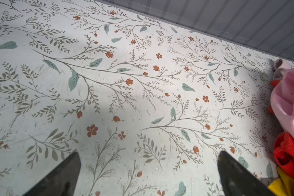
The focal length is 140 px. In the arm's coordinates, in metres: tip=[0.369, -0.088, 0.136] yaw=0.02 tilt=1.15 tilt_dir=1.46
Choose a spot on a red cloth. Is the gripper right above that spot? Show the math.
Red cloth: pixel (292, 156)
Spot straight below the gripper: (123, 178)
Error right in the picture ≈ 0.278 m
Error up in the picture ≈ 0.028 m
Picture right, in the arm's axes = (cos(yaw), sin(yaw)) = (cos(0.02), sin(0.02)) = (1.000, 0.020)
Picture up, in the arm's axes = (-sin(yaw), cos(yaw)) = (-0.020, 1.000)
Move = error right · picture right + error up · picture up = 0.278 · (1.000, 0.020) + 0.028 · (-0.020, 1.000) = (0.277, 0.034) m
New position = tip + move = (0.369, -0.088) + (0.277, 0.034) = (0.646, -0.054) m
Length of the move = √(0.277² + 0.034²) = 0.279 m
Lined up (within 0.02 m)? 0.279 ≥ 0.02, so no
